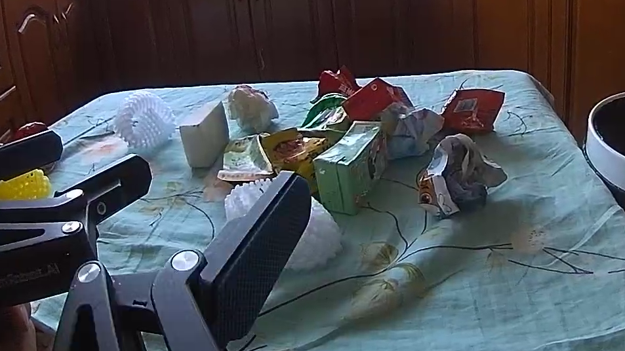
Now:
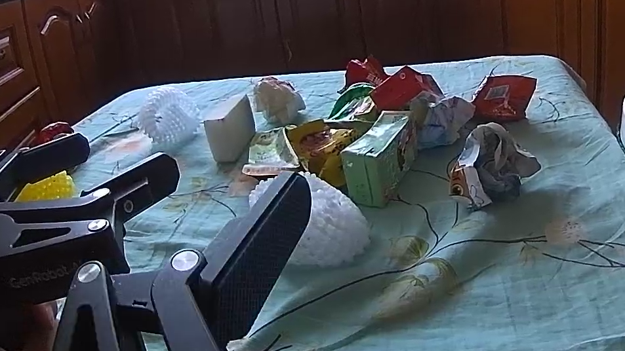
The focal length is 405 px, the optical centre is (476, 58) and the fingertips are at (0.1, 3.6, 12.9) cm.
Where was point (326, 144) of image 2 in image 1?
[299, 152]
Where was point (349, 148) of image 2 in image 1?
[321, 157]
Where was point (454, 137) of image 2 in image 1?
[423, 148]
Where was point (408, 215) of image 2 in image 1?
[378, 222]
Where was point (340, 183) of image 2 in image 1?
[313, 189]
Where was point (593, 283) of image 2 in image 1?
[558, 289]
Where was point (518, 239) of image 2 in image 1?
[484, 246]
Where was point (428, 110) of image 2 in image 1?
[398, 122]
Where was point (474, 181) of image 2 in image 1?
[442, 190]
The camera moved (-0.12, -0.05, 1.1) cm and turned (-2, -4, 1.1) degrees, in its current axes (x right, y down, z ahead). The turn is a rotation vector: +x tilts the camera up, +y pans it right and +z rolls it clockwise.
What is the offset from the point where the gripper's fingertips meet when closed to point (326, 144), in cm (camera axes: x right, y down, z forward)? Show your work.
Match in image 1: (299, 152)
Lens distortion: too large to triangulate
Depth by eye ≈ 30.5 cm
Right of the camera ≈ -12.0 cm
Down from the camera ≈ 6.9 cm
Offset = (right, down, depth) - fingertips = (-12.0, 6.9, 30.5) - (0.1, 3.6, 12.9) = (-12.1, 3.3, 17.6) cm
Between the fingers? no
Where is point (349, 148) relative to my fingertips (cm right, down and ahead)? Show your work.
Match in image 1: (321, 157)
Lens distortion: too large to triangulate
Depth by eye ≈ 28.8 cm
Right of the camera ≈ -9.5 cm
Down from the camera ≈ 6.8 cm
Offset = (right, down, depth) - fingertips = (-9.5, 6.8, 28.8) - (0.1, 3.6, 12.9) = (-9.6, 3.2, 15.9) cm
Between the fingers? no
